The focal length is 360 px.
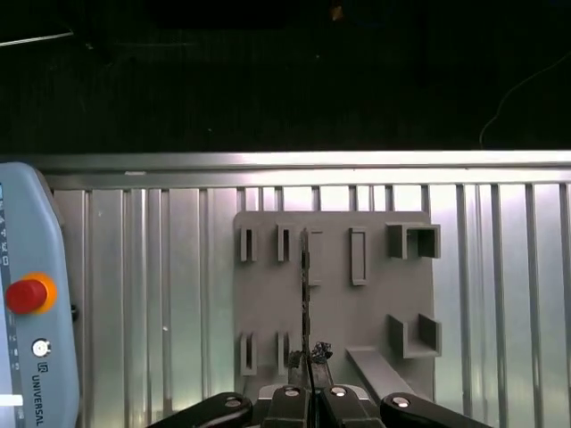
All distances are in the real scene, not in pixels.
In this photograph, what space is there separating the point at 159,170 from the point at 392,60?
42.87 inches

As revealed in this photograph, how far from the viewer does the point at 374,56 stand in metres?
1.200

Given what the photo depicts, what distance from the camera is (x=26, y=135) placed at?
1.123m

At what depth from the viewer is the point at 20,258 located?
32.0 cm

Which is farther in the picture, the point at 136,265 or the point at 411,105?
the point at 411,105

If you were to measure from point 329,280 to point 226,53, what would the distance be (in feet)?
3.392

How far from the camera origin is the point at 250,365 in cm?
34.4

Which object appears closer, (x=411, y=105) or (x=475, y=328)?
(x=475, y=328)

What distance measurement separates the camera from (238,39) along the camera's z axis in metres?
1.171

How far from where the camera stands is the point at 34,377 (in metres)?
0.318

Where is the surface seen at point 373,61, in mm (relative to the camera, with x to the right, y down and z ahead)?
(304, -539, 1199)

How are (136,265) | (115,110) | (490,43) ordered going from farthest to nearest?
1. (490,43)
2. (115,110)
3. (136,265)

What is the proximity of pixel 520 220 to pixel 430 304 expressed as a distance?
13.9 cm

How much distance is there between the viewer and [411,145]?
1.201 m

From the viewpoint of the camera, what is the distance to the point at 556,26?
125.2 centimetres

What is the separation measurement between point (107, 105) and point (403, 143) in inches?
38.82

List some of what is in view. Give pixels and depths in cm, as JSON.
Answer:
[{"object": "ribbed metal table", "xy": [135, 268], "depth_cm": 36.5}, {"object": "flat grey slotted holder plate", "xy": [268, 304], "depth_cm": 36.5}]

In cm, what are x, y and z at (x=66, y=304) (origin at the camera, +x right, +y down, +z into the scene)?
(-20.1, 7.9, 32.3)
